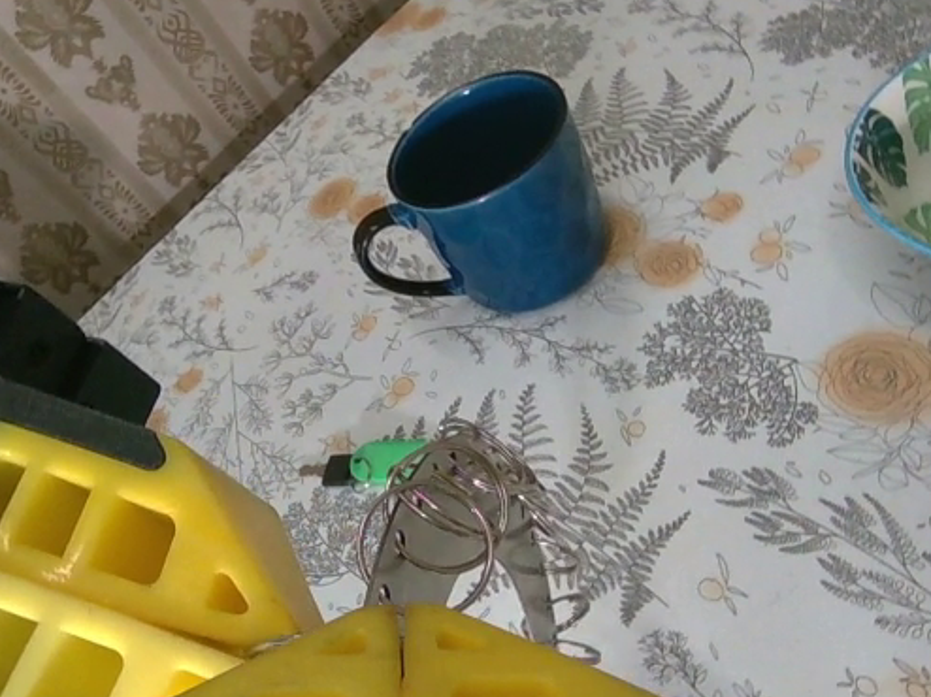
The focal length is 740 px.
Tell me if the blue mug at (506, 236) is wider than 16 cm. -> No
